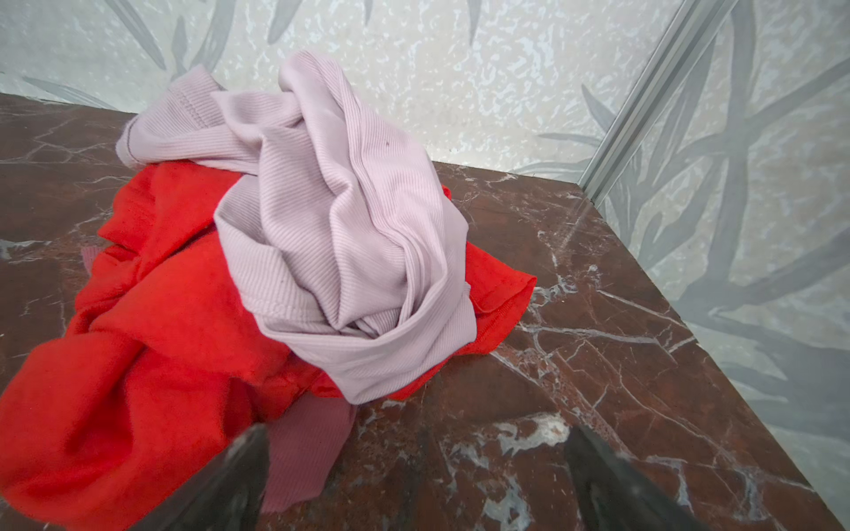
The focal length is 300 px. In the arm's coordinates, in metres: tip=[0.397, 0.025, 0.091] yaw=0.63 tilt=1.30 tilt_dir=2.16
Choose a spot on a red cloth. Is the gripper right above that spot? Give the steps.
Red cloth: at (134, 397)
Where the gripper would land: (384, 505)
Gap right in the picture: about -0.094 m
Gap up in the picture: about 0.013 m
Picture right, in the arm's axes = (cos(yaw), sin(yaw)) = (cos(0.63), sin(0.63)) = (0.808, 0.589)
Picture up, in the arm's axes = (-sin(yaw), cos(yaw)) = (-0.589, 0.808)
Move = gap right * picture right + gap up * picture up = -0.094 * (0.808, 0.589) + 0.013 * (-0.589, 0.808) = (-0.084, -0.045) m
New position = tip + move = (0.397, 0.025) + (-0.084, -0.045) = (0.313, -0.020) m
Distance to move = sqrt((-0.084)^2 + (-0.045)^2) = 0.095 m
Lined up (within 0.02 m)? 0.095 >= 0.02, so no
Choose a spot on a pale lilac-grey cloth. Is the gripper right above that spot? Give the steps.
Pale lilac-grey cloth: at (341, 225)
Where the gripper would land: (384, 505)
Gap right in the picture: about -0.035 m
Gap up in the picture: about 0.079 m
Picture right, in the arm's axes = (cos(yaw), sin(yaw)) = (cos(0.63), sin(0.63)) = (0.808, 0.589)
Picture up, in the arm's axes = (-sin(yaw), cos(yaw)) = (-0.589, 0.808)
Move = gap right * picture right + gap up * picture up = -0.035 * (0.808, 0.589) + 0.079 * (-0.589, 0.808) = (-0.075, 0.043) m
New position = tip + move = (0.397, 0.025) + (-0.075, 0.043) = (0.322, 0.068) m
Distance to move = sqrt((-0.075)^2 + 0.043^2) = 0.086 m
Lined up (within 0.02 m)? 0.086 >= 0.02, so no
